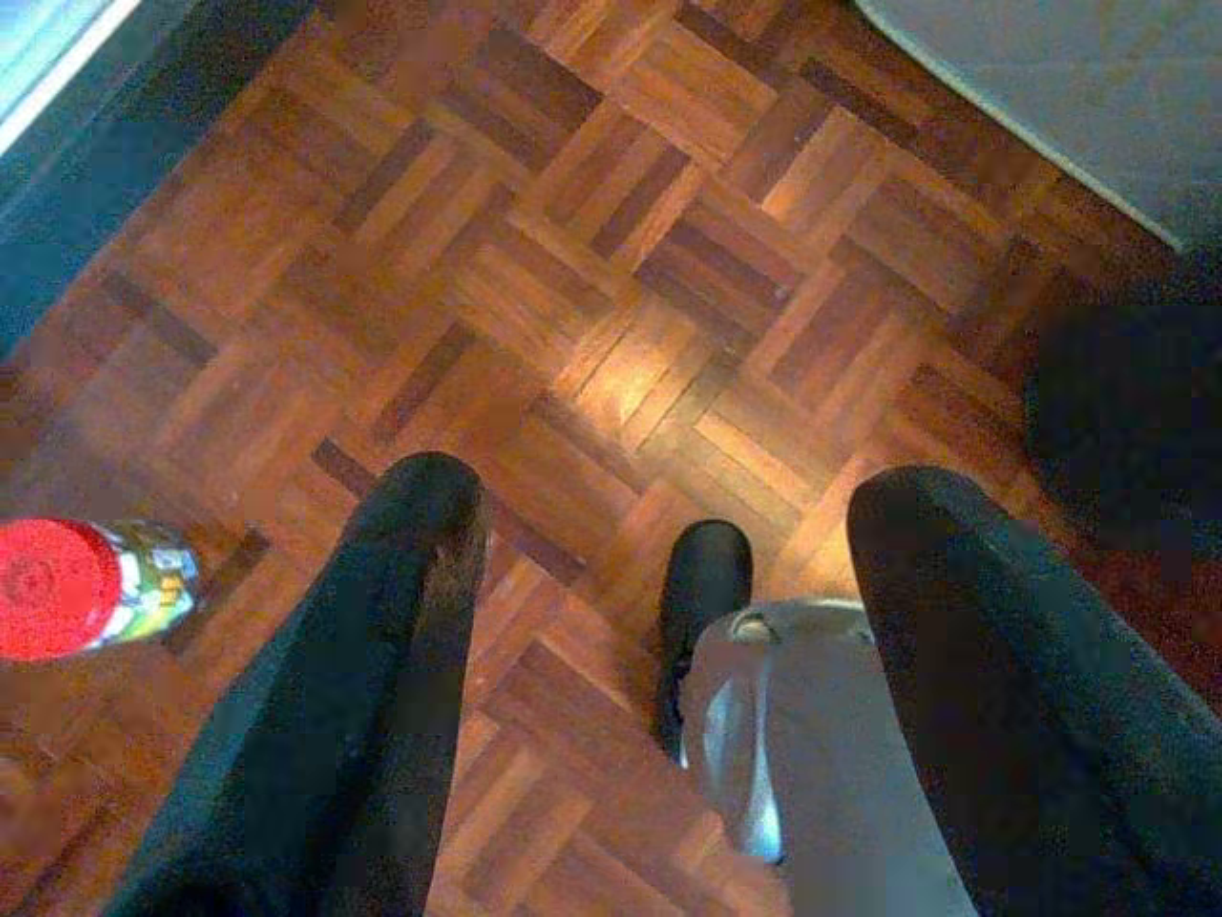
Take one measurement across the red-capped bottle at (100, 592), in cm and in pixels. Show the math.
Physical span ≈ 8.7 cm
Endpoints: (100, 526), (100, 646)
Span in the image = 646 - 526 = 120 px
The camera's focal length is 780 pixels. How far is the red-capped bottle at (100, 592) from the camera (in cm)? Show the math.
Distance from the camera = focal length * physical span / span in the image = 780 * 8.7 / 120 = 56.5 cm
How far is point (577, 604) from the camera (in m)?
0.641
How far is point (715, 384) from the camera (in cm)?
66.7
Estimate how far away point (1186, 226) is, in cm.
65.6
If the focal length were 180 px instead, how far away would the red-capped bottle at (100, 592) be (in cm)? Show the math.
Distance from the camera = focal length * physical span / span in the image = 180 * 8.7 / 120 = 13.0 cm
